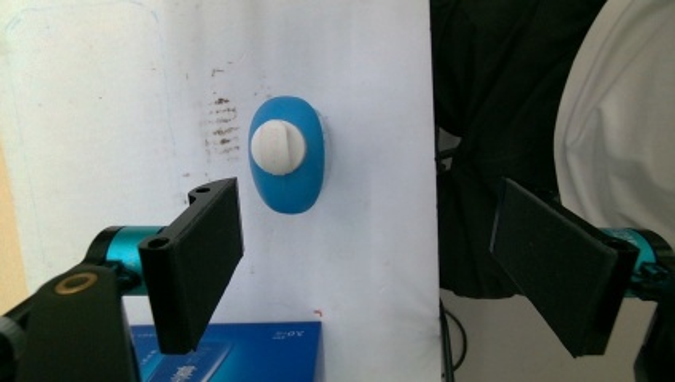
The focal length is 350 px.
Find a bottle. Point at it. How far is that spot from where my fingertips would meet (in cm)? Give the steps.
Where the fingertips would meet: at (367, 213), depth: about 11.4 cm
Bottle: at (288, 164), depth: about 21.0 cm
Forward = object depth - fingertip depth = 21.0 - 11.4 = 9.6 cm
Right of the fingertips: about -3.9 cm
Down from the fingertips: about -2.3 cm
Distance = sqrt(forward^2 + right^2 + down^2) = sqrt(9.6^2 + (-3.9)^2 + (-2.3)^2) = 10.6 cm
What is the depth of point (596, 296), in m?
0.069
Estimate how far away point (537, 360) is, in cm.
111.0
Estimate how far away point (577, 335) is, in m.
0.074
